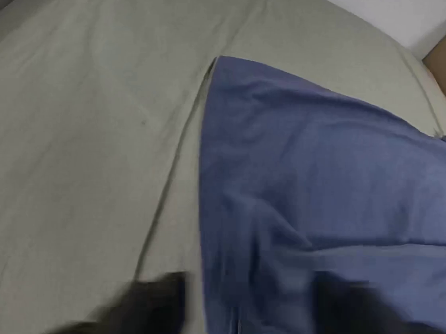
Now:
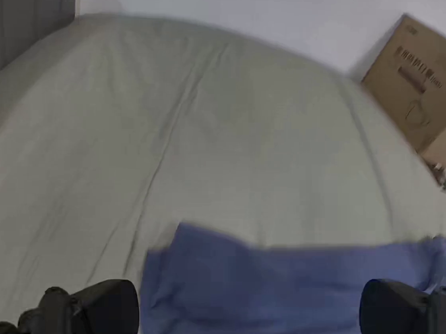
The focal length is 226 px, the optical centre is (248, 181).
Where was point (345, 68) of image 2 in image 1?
[405, 41]
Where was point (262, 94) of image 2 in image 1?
[333, 66]
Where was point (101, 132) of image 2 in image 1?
[51, 138]
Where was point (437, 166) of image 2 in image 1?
out of view
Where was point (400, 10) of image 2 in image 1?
out of view
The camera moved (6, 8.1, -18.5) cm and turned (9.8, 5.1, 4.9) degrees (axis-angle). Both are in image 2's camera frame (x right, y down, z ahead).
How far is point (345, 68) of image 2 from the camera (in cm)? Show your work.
Same point in image 1: (405, 41)
Lens distortion: too large to triangulate
Depth ≈ 108.3 cm
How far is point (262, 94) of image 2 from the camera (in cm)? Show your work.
Same point in image 1: (333, 66)
Lens distortion: too large to triangulate
Depth ≈ 55.0 cm
